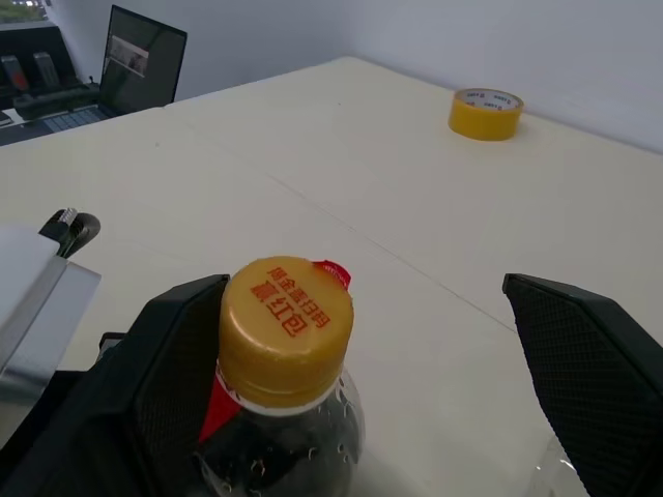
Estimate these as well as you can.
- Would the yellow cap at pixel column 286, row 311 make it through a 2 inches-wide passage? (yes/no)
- Yes.
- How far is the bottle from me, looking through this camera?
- It's 4.0 inches away.
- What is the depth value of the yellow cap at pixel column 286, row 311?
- Around 3.6 inches.
